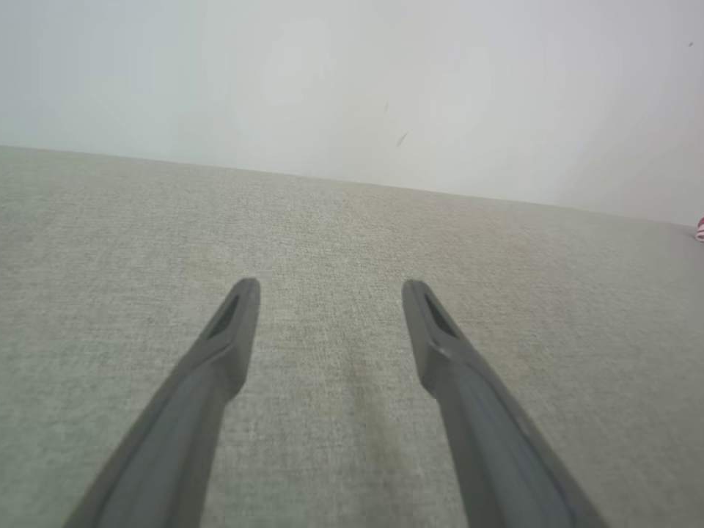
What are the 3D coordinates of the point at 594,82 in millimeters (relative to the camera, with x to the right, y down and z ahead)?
(330, -248, 510)

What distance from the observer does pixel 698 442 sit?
0.14 m

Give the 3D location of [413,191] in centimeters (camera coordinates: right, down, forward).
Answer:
(5.0, -6.1, 30.6)

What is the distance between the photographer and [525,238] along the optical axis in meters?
0.27

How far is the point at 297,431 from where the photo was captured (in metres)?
0.10

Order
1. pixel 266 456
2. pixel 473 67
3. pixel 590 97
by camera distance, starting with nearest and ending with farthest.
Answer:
pixel 266 456 < pixel 473 67 < pixel 590 97

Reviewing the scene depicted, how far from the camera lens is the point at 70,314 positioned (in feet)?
0.37

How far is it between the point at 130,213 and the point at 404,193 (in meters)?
0.20

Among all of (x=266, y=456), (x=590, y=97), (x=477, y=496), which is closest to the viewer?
(x=477, y=496)

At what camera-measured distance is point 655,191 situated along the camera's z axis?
65.0cm

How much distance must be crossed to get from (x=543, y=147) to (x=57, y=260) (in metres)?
0.60

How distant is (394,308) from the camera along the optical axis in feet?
0.51

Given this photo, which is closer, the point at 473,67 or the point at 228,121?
the point at 228,121

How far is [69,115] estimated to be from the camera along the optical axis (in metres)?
0.37

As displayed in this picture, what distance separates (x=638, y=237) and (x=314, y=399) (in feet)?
1.18

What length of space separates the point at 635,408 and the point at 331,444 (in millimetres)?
127

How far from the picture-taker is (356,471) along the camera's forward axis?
0.10 metres

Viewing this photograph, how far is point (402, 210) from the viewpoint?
26.0 centimetres

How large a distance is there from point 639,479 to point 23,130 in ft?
1.88

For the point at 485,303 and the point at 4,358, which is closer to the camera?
the point at 4,358

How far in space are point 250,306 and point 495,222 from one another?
9.30 inches

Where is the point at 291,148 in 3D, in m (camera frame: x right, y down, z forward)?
(-0.078, -0.148, 0.453)
